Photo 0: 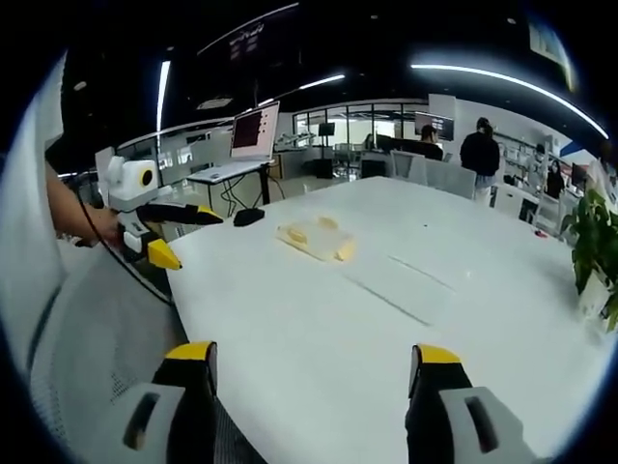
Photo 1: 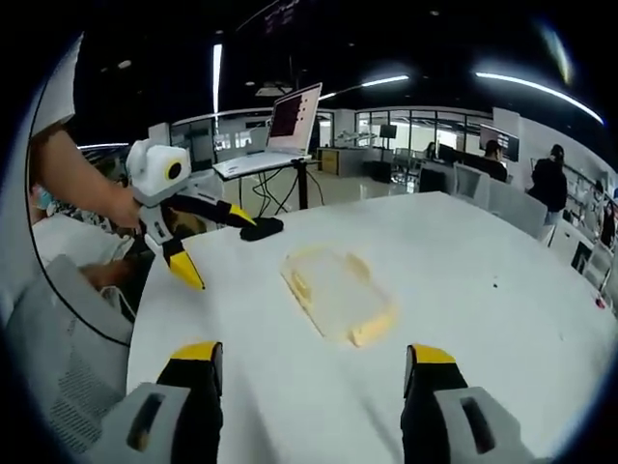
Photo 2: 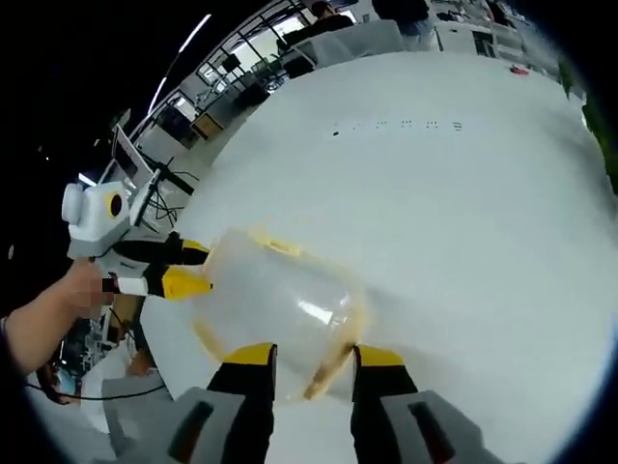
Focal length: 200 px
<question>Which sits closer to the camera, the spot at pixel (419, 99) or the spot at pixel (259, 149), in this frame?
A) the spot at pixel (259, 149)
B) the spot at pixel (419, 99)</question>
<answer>B</answer>
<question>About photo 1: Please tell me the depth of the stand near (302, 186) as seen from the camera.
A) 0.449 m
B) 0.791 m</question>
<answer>B</answer>
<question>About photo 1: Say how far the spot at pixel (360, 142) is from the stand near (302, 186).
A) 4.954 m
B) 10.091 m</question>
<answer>A</answer>
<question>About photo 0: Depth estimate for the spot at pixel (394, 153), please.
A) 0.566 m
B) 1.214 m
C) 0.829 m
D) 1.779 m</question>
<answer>D</answer>
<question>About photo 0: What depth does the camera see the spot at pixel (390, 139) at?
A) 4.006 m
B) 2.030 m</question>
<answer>A</answer>
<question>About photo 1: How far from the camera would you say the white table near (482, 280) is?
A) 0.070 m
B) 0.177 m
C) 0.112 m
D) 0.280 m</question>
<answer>D</answer>
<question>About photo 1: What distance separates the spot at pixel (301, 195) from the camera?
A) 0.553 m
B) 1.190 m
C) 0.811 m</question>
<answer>C</answer>
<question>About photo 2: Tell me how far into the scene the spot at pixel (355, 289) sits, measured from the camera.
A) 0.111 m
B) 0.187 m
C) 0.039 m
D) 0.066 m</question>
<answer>B</answer>
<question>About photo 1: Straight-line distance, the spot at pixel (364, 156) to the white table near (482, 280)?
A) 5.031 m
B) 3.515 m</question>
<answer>A</answer>
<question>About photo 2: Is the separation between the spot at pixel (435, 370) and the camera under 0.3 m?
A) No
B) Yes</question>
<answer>B</answer>
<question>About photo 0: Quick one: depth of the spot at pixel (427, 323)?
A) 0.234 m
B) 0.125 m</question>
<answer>A</answer>
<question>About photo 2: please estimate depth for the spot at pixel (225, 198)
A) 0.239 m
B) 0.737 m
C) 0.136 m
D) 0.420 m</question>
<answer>D</answer>
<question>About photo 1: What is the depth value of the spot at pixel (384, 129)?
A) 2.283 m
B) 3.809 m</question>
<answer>B</answer>
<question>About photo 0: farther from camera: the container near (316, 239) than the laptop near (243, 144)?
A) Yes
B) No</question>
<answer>B</answer>
